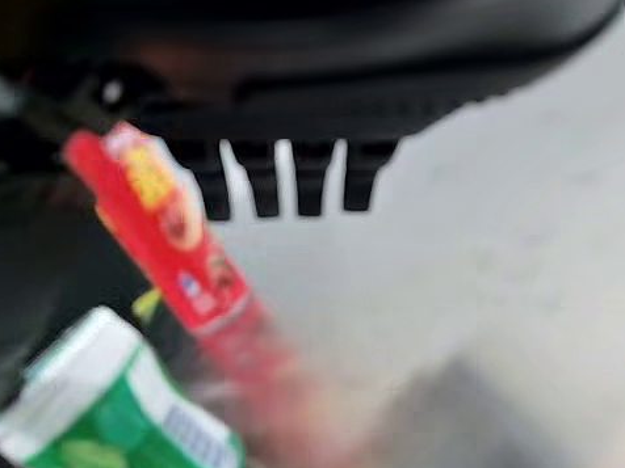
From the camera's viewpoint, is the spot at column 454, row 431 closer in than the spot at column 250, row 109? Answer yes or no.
no
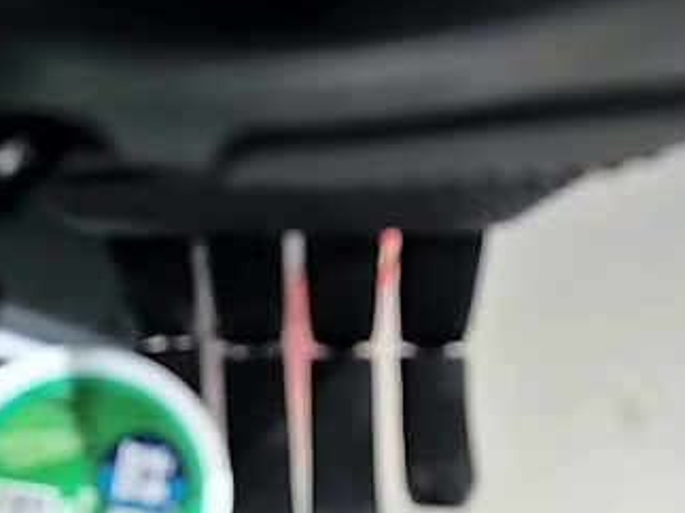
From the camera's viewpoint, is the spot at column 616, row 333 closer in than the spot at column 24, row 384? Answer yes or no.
no
